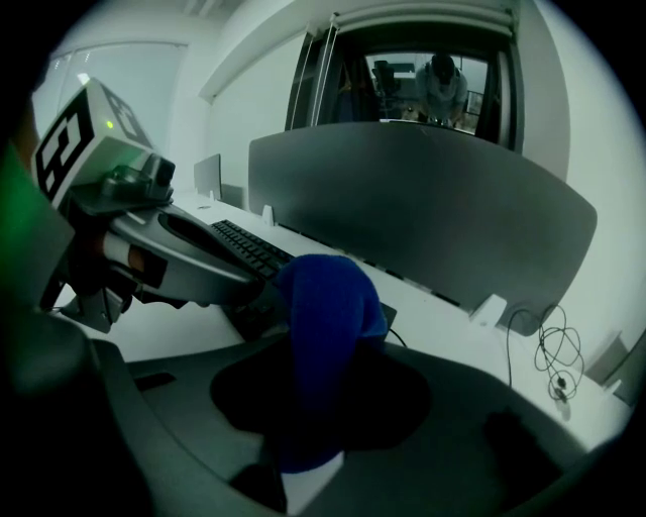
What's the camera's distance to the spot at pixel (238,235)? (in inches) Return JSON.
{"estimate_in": 11.2}
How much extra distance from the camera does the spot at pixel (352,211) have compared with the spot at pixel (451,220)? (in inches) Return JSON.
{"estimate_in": 3.7}
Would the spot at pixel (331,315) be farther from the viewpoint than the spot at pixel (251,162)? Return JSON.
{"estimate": false}
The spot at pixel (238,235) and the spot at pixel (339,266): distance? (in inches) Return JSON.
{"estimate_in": 10.8}
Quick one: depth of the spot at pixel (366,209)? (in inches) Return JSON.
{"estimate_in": 10.0}
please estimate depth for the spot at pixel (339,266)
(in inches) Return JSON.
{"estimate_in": 3.5}
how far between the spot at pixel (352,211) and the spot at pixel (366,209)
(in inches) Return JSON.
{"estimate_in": 1.1}
